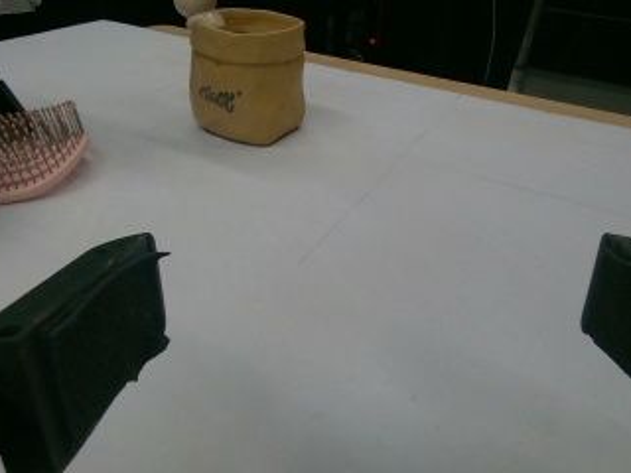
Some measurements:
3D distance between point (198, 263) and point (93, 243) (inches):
2.2
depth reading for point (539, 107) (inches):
16.9
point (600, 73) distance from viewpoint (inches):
54.9
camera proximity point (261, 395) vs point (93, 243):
point (261, 395)
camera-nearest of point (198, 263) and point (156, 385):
point (156, 385)
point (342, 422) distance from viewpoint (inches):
5.8
